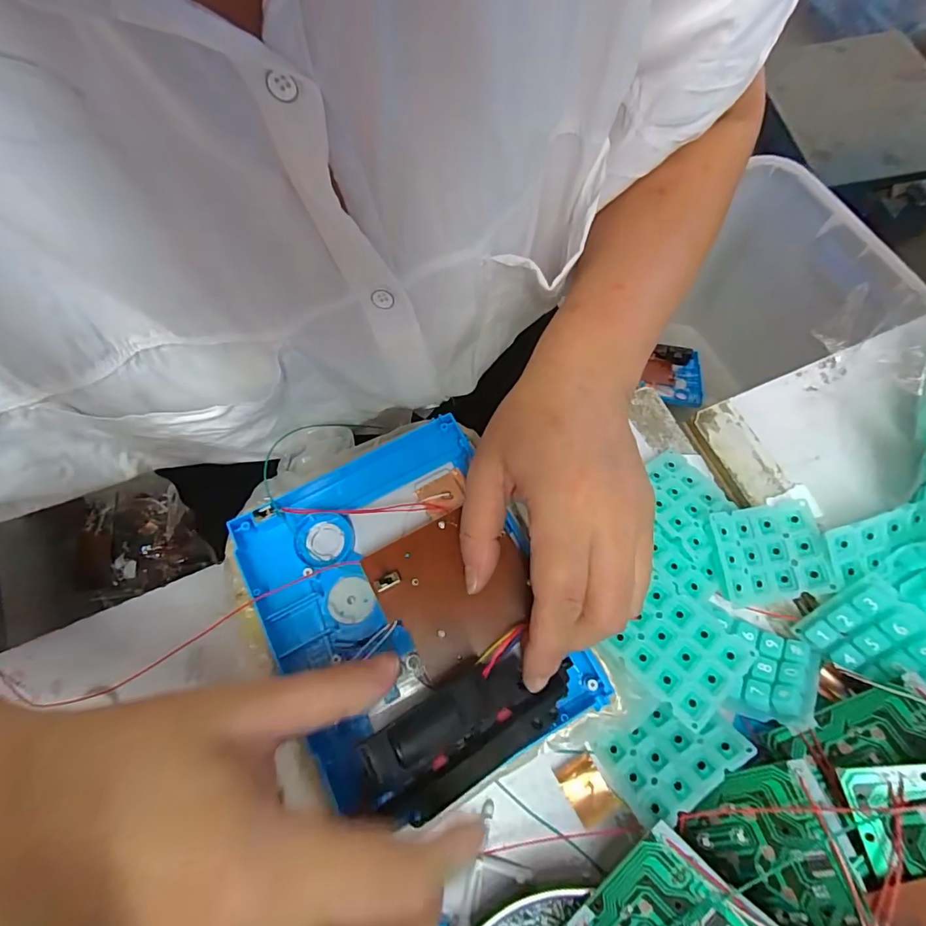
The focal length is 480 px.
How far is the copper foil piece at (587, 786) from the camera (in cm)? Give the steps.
Edge pixels: (565, 759), (606, 820)
Real span ≈ 3.7 cm
Span in pixels = √((606 - 565)² + (820 - 759)²) = 73 px
Depth = focal length · real span / span in pixels = 480 · 3.7 / 73 = 24.3 cm
